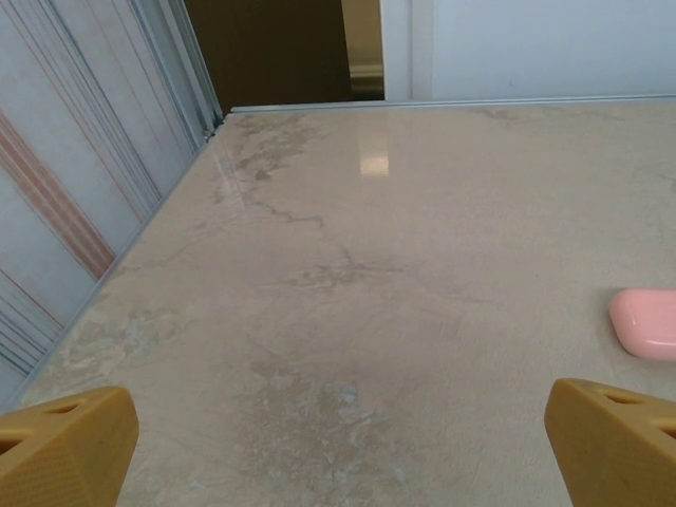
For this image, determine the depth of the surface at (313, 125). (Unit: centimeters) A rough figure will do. Depth: 48 centimeters.
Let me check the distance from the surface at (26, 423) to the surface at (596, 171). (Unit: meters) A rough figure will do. Estimated: 0.41 meters.
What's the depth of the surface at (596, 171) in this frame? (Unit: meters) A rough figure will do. I'd estimate 0.35 meters.
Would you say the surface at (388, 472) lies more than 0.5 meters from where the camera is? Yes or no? no
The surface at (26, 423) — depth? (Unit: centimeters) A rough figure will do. Somewhere near 7 centimeters.
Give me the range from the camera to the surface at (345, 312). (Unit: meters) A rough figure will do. The surface at (345, 312) sits about 0.29 meters away.
